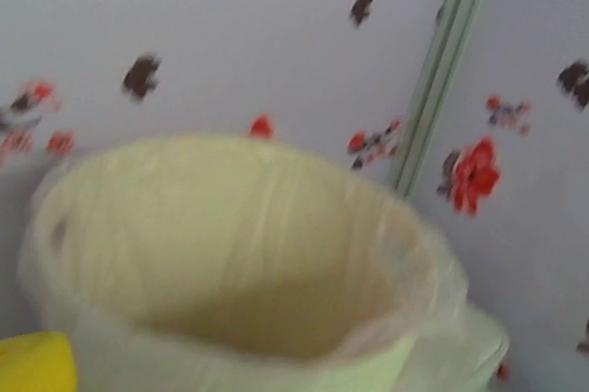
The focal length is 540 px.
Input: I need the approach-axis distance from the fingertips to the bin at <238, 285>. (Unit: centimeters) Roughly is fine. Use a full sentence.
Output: The remaining forward travel before the fingers are even with the bin at <238, 285> is 33 centimeters.
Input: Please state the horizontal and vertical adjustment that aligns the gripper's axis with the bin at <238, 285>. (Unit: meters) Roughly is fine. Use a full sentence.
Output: The alignment correction needed for the bin at <238, 285> in the gripper frame is 0.10 meters to the left and 0.29 meters down.
